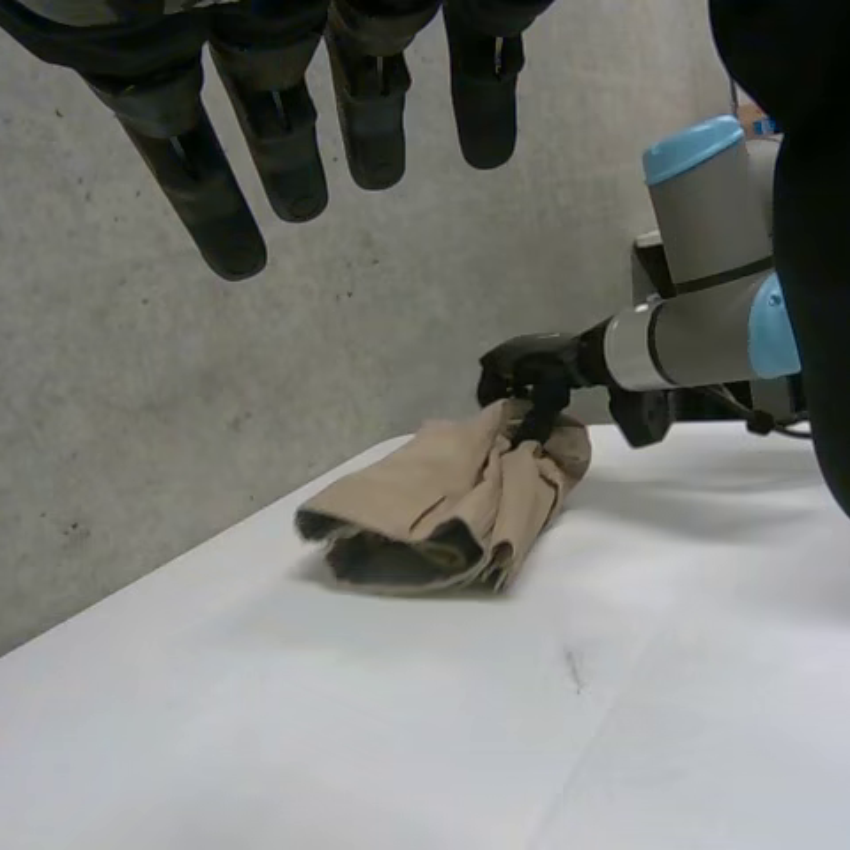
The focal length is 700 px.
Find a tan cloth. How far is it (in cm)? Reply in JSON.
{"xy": [409, 512], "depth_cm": 53.6}
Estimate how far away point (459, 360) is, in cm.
115.0
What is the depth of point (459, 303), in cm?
115.2
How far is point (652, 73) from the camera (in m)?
1.87
